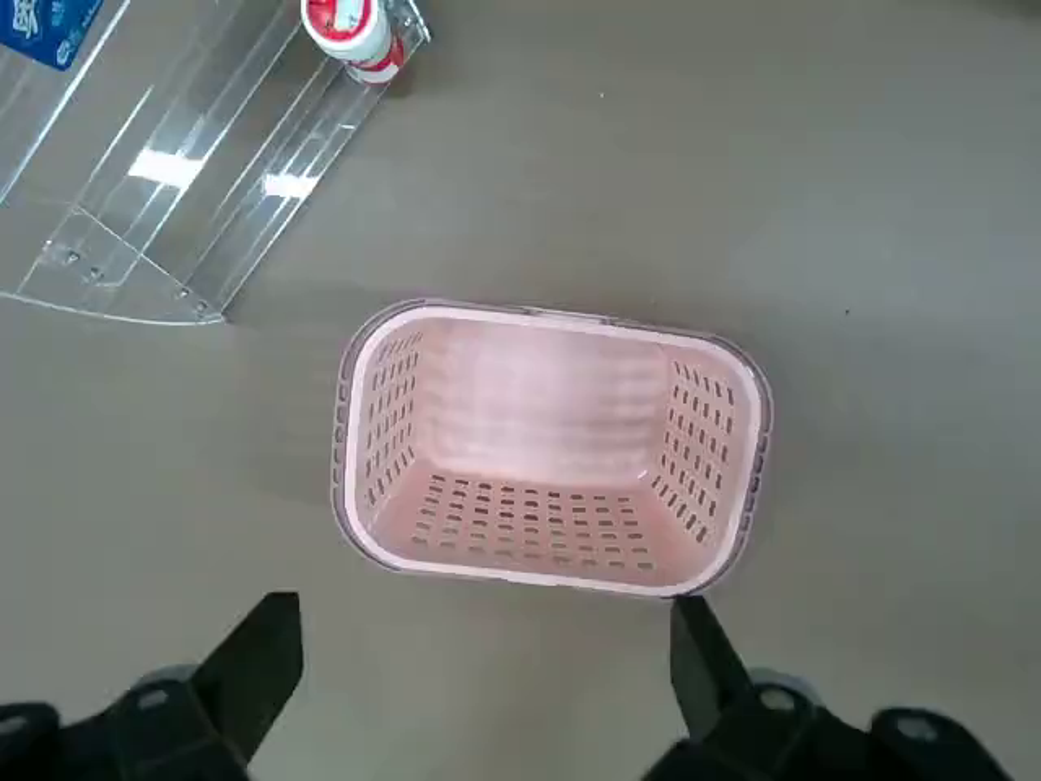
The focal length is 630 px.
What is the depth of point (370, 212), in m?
0.571
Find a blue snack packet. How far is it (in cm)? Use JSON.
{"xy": [44, 31], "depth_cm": 33.2}
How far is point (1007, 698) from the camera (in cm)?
68.9
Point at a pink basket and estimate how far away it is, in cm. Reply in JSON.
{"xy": [522, 446], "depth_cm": 61.3}
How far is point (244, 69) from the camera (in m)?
0.535
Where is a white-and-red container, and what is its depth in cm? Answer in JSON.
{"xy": [352, 31], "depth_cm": 42.8}
